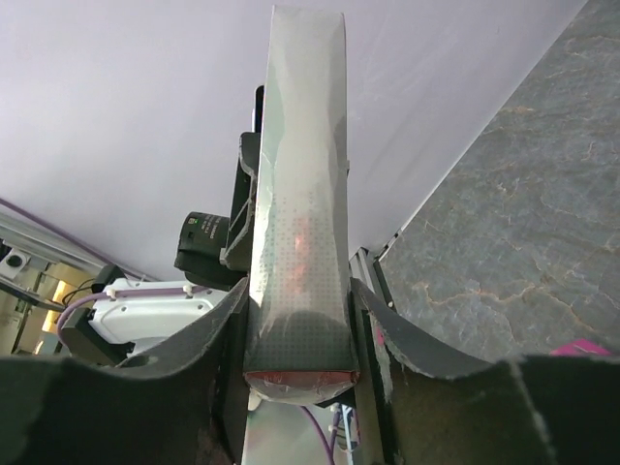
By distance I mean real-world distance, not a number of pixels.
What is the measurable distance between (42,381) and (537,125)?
1.863ft

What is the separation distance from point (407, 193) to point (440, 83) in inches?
7.75

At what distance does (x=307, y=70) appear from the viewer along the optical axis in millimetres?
174

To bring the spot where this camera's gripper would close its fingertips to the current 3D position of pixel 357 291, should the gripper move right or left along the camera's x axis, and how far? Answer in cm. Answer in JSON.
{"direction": "right", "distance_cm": 1.8}

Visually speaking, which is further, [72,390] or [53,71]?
[53,71]

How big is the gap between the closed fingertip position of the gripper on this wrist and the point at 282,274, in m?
0.025

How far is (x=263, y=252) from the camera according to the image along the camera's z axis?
13.1cm

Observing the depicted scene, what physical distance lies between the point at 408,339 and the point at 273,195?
0.252 feet

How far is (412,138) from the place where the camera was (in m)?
0.659

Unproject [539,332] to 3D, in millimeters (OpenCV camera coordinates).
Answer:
(216, 93, 351)

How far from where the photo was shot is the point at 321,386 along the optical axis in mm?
118

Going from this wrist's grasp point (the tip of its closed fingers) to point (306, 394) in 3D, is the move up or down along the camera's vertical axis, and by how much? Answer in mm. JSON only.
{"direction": "down", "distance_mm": 32}

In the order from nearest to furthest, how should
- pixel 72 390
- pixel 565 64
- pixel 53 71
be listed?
pixel 72 390 → pixel 565 64 → pixel 53 71

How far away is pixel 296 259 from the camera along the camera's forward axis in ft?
0.421

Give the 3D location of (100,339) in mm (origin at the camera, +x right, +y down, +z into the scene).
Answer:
(-233, 119, 421)

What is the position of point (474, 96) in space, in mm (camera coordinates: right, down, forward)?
(275, -227, 623)

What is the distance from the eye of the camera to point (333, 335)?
11.5 centimetres

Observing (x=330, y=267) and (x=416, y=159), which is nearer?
(x=330, y=267)

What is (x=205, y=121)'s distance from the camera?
2.084 ft

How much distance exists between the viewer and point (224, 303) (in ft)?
0.372

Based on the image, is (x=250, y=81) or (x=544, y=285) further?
(x=250, y=81)

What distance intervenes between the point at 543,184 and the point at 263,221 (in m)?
0.409

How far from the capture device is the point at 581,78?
1.467ft

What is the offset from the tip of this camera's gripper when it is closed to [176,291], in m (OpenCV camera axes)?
(-0.141, 0.042, 0.261)

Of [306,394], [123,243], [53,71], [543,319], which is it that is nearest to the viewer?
[306,394]

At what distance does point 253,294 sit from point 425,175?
63.1cm

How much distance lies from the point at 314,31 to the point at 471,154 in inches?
18.36
